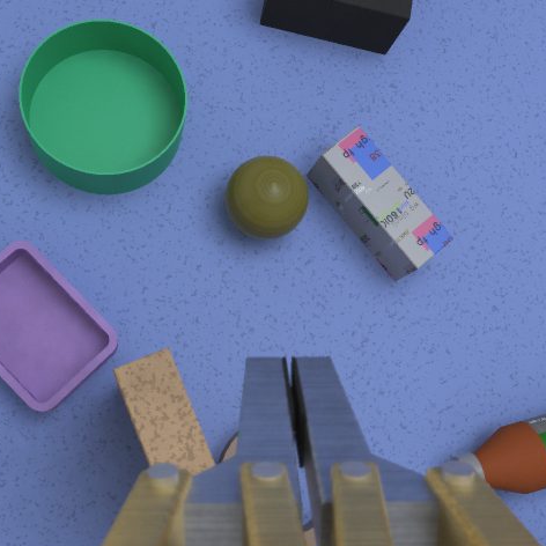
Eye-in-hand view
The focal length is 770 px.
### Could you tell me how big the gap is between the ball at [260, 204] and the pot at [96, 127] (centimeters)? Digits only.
5.0

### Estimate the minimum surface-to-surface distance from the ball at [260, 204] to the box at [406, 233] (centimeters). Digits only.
1.8

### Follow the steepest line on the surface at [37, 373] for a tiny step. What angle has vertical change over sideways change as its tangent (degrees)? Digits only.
0

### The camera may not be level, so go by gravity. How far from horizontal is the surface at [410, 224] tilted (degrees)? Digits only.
0

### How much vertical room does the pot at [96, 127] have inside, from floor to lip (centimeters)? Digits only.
4.7

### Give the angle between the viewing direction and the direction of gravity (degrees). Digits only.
15

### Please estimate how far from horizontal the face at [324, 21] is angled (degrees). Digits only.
90

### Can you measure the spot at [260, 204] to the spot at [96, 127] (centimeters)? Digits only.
15.9

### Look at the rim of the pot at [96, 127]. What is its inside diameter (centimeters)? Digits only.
12.3

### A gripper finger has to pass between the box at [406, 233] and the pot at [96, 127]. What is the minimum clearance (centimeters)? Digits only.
11.0

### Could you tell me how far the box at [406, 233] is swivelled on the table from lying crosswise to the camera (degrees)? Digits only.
50

